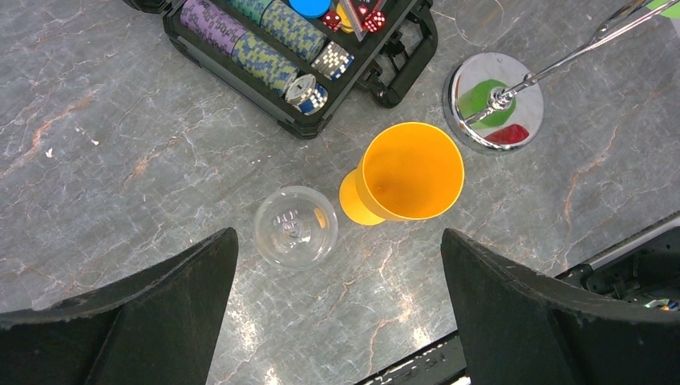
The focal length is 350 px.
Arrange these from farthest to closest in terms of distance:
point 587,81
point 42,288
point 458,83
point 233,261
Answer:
point 587,81
point 458,83
point 42,288
point 233,261

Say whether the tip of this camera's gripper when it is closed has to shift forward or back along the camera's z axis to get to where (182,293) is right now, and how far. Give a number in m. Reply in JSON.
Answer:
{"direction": "back", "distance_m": 0.053}

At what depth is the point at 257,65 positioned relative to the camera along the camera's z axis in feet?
1.223

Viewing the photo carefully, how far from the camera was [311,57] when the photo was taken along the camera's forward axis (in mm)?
387

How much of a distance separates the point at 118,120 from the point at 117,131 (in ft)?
0.041

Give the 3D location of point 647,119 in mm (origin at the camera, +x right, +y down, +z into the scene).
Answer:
(467, -115, 530)

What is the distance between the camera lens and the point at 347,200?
1.403ft

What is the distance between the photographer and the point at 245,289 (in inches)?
15.73

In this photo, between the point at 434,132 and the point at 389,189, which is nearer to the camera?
the point at 434,132

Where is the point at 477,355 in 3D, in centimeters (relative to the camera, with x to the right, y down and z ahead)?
(4.2, 5.2, 11.0)

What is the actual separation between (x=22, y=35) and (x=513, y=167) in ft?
2.054

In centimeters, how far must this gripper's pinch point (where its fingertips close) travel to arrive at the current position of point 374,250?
28.9

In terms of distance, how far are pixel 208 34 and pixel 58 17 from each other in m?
0.196

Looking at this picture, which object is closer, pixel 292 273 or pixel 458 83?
pixel 292 273

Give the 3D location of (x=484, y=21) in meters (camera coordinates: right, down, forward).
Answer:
(0.203, -0.252, 0.502)

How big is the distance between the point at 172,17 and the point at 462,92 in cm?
35.9

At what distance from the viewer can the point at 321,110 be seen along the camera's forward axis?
1.272 feet

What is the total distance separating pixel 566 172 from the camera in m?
0.493

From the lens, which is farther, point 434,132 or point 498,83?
point 498,83

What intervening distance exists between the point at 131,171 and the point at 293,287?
0.229 m

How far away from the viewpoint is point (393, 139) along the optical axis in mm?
308

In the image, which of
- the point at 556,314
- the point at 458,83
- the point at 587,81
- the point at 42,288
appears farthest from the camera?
the point at 587,81

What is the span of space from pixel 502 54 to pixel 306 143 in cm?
31.7

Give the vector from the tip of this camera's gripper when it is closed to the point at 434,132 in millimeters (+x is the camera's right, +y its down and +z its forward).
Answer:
(76, -70, 140)

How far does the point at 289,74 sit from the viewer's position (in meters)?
0.376

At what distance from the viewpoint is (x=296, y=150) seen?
1.413 feet

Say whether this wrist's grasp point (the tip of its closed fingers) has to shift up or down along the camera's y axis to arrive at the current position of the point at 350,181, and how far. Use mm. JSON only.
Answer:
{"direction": "up", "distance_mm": 34}
